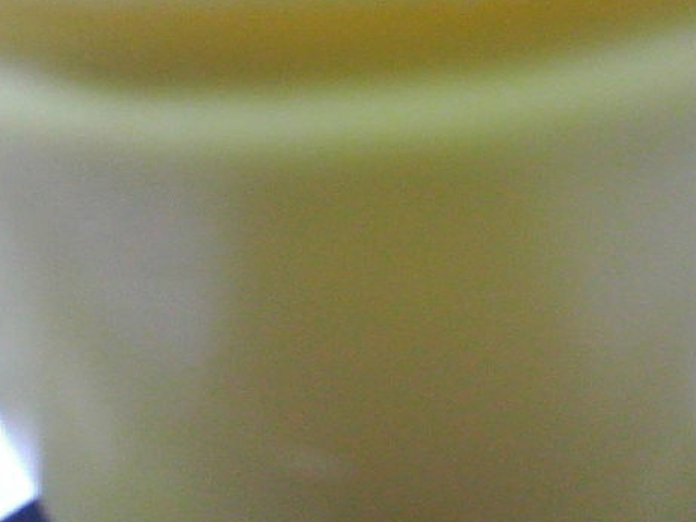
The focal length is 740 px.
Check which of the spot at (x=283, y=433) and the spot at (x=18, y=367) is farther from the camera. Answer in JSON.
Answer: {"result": "spot at (x=18, y=367)"}
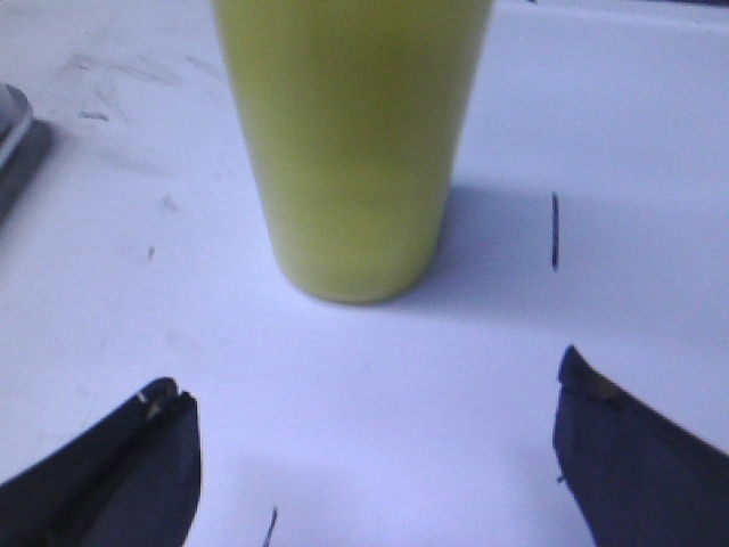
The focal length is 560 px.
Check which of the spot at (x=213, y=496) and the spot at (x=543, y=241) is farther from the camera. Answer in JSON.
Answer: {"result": "spot at (x=543, y=241)"}
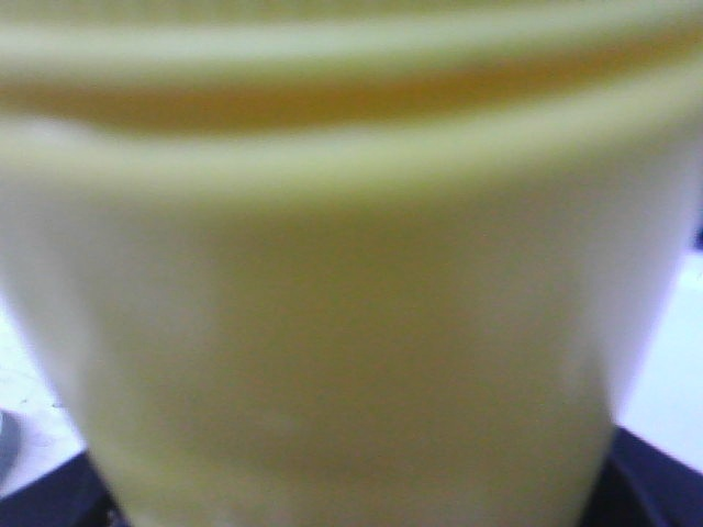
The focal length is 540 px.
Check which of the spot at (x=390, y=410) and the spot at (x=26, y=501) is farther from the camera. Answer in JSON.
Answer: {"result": "spot at (x=390, y=410)"}
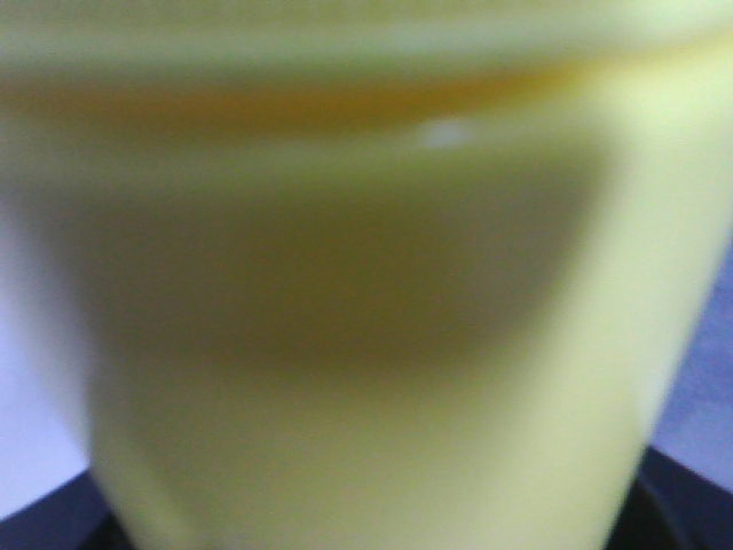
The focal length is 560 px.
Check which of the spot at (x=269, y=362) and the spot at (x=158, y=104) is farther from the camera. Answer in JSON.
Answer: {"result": "spot at (x=158, y=104)"}
